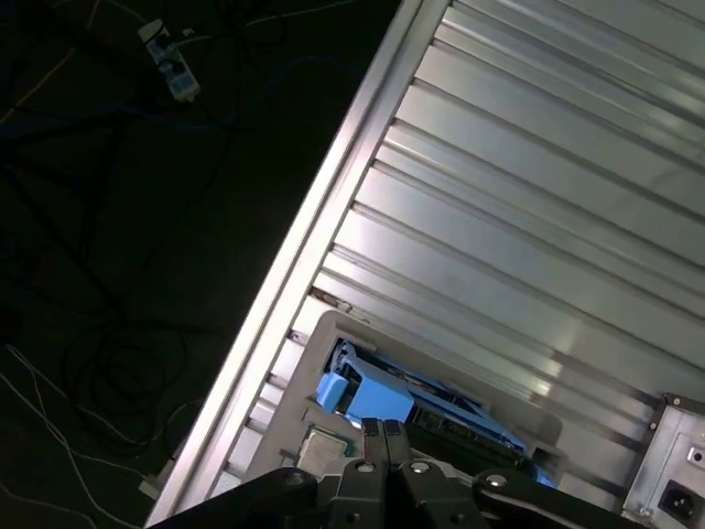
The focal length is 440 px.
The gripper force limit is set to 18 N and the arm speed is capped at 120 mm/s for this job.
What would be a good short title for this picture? Gripper above a metal workbench
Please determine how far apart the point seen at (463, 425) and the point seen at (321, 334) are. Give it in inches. 6.5 in
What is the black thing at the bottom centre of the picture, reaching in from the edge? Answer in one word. Gripper
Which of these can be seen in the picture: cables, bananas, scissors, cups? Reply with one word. Cables
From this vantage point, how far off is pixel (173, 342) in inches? 46.0 in
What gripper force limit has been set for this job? The gripper force limit is set to 18 N.
